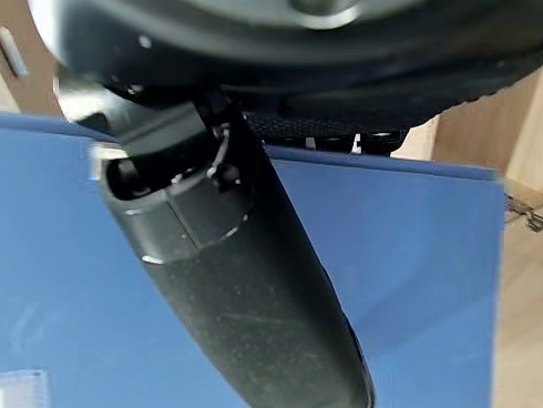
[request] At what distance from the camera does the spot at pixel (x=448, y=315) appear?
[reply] 13.7 cm
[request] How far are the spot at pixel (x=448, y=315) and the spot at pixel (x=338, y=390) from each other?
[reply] 8.9 cm
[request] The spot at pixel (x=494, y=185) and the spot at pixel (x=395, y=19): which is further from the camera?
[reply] the spot at pixel (x=494, y=185)
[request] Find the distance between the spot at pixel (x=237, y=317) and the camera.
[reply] 6.4 cm
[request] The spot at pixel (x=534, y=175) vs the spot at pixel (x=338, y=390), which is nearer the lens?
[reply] the spot at pixel (x=338, y=390)
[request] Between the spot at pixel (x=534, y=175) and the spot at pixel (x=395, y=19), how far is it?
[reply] 79.3 cm
